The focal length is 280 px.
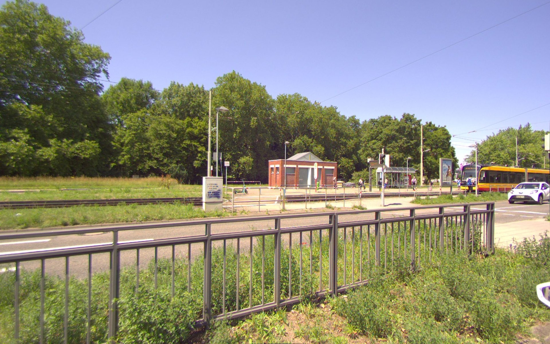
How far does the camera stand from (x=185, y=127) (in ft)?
169

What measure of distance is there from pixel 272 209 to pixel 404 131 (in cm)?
5592

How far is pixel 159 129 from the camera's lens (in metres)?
46.9

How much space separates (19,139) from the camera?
30776 mm

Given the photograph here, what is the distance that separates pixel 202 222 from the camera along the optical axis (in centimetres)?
966

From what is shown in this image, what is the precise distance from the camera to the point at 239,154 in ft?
181

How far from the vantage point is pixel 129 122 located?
5709cm

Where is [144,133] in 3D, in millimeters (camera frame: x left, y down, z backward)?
(22374, -6608, -47643)

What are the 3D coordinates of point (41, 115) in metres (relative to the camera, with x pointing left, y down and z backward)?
(28.62, -6.79, -34.26)

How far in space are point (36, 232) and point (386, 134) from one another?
60820 mm

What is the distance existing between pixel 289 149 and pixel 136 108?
38.1 metres

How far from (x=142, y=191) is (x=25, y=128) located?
24.9 metres

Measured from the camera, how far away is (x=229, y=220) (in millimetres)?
10329

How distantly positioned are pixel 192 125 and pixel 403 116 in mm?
44747

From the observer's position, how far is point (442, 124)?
74.2 m

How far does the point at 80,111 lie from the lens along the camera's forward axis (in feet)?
130

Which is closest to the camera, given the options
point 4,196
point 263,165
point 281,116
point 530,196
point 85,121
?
point 4,196

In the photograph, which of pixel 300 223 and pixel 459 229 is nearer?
pixel 459 229

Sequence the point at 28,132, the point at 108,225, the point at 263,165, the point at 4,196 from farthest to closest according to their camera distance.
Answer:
the point at 263,165
the point at 28,132
the point at 4,196
the point at 108,225

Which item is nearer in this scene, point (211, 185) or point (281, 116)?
point (211, 185)

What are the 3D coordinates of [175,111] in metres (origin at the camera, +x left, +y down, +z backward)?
(20.96, -12.46, -58.32)

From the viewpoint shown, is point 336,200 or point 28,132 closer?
point 336,200

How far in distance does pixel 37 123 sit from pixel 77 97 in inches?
305
